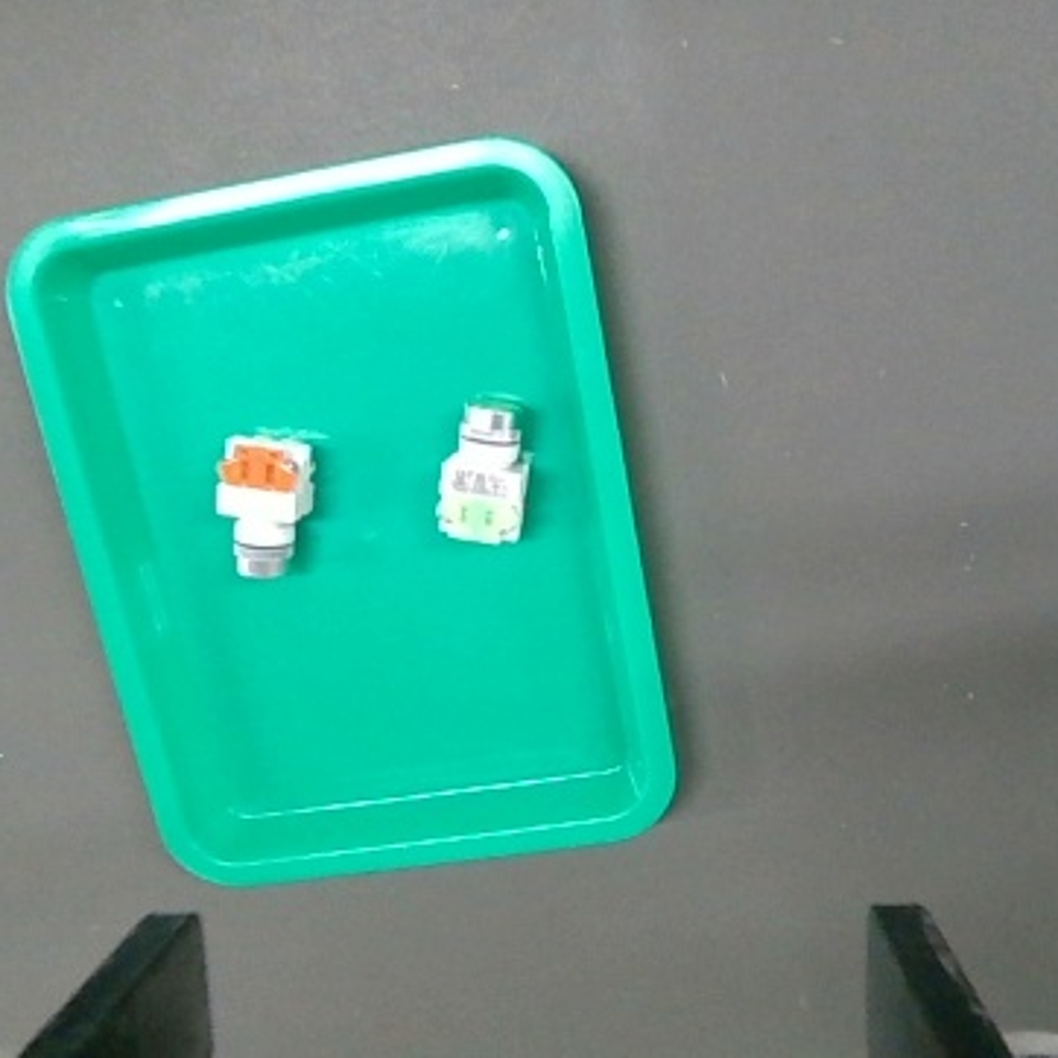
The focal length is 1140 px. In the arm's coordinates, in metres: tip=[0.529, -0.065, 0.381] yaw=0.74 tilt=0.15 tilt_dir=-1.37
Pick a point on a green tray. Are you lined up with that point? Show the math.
Green tray: pixel (425, 697)
Going straight down, the gripper lands at: (655, 510)
Error right in the image ≈ -0.118 m
Error up in the image ≈ -0.097 m
Image right, in the arm's axes = (cos(yaw), sin(yaw)) = (cos(0.74), sin(0.74)) = (0.738, 0.674)
Image up, in the arm's axes = (-sin(yaw), cos(yaw)) = (-0.674, 0.738)
Move = error right · image right + error up · image up = -0.118 · (0.738, 0.674) + (-0.097) · (-0.674, 0.738) = (-0.022, -0.151) m
New position = tip + move = (0.529, -0.065) + (-0.022, -0.151) = (0.507, -0.216) m
Distance to move = √((-0.022)² + (-0.151)²) = 0.153 m
Lined up (within 0.02 m)? 0.153 ≥ 0.02, so no
